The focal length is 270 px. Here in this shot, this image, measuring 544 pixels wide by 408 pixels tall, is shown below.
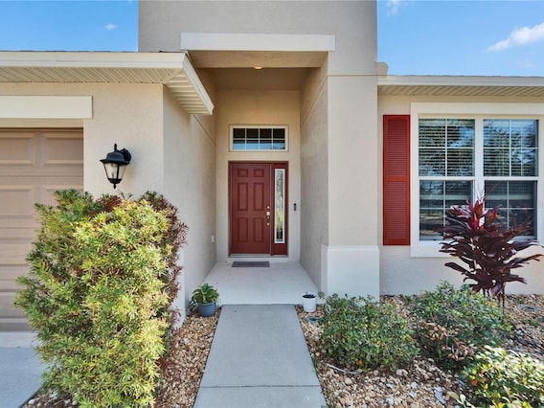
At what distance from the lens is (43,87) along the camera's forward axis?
289 cm

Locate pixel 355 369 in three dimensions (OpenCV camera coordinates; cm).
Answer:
(76, 151, 247)

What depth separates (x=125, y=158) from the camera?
2822 mm

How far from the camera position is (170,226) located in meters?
2.64

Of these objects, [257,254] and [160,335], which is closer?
[160,335]

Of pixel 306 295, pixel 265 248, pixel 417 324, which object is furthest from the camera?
pixel 265 248

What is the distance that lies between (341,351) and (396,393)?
0.50 meters

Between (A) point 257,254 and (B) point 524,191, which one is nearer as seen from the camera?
(B) point 524,191

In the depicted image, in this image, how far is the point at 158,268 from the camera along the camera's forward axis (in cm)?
211

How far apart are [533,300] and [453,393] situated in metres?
3.36

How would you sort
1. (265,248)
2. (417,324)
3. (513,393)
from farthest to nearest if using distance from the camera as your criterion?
(265,248)
(417,324)
(513,393)

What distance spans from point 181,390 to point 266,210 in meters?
4.40

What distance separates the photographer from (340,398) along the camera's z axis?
7.05ft

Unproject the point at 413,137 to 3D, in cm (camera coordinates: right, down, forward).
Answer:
(229, -108, 443)

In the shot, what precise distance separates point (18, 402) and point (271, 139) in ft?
18.5

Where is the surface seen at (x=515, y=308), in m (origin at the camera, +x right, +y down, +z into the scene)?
(3.47, 1.49, 3.94)

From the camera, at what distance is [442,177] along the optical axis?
178 inches

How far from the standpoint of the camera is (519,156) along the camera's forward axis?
181 inches

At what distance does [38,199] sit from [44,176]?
0.92ft

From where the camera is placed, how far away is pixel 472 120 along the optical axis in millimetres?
4538

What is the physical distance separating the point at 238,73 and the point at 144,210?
400 centimetres

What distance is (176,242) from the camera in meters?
2.71

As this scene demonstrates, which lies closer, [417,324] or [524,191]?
[417,324]
